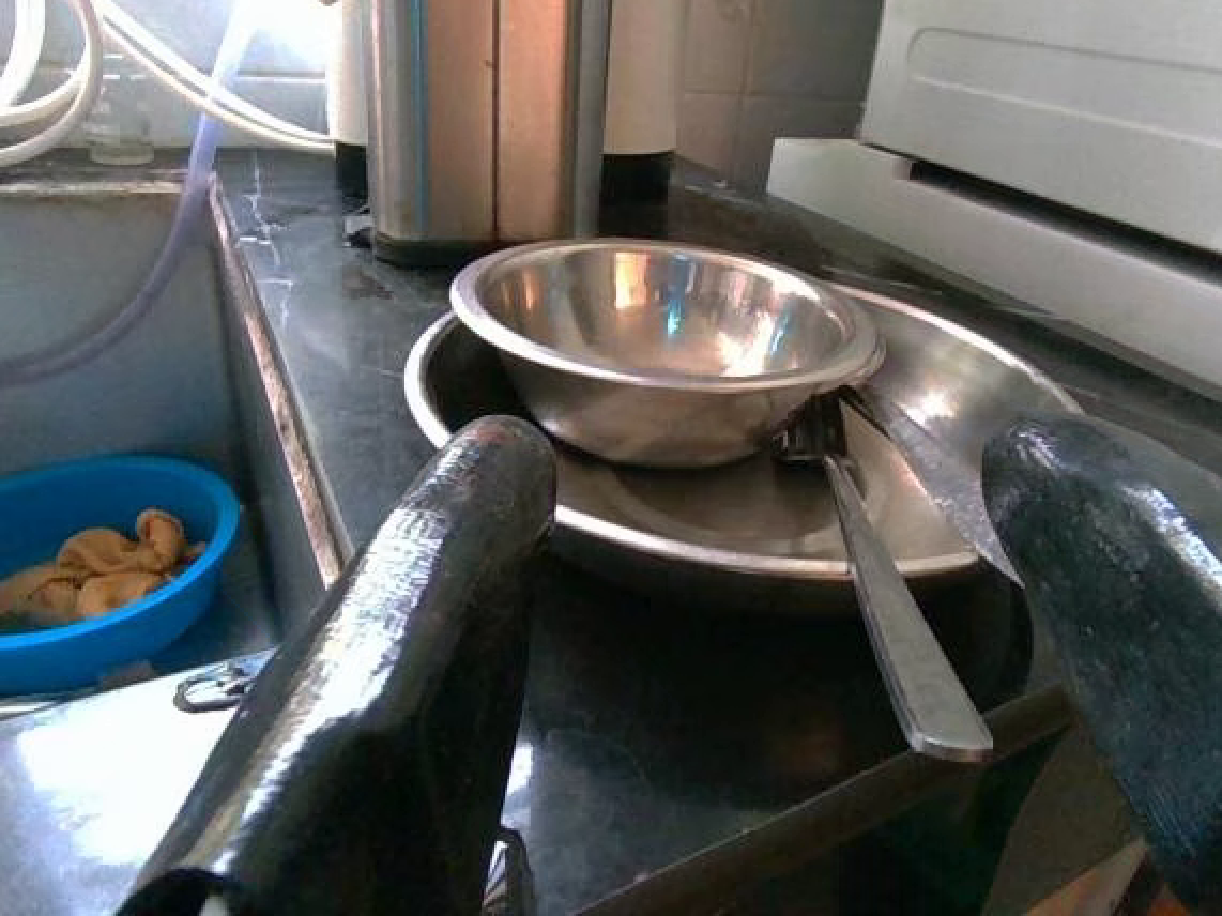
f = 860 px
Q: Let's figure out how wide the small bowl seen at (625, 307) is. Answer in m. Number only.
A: 0.100
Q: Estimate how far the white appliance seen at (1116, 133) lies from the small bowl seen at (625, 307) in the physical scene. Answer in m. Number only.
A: 0.292
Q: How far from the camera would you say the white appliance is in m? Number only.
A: 0.418
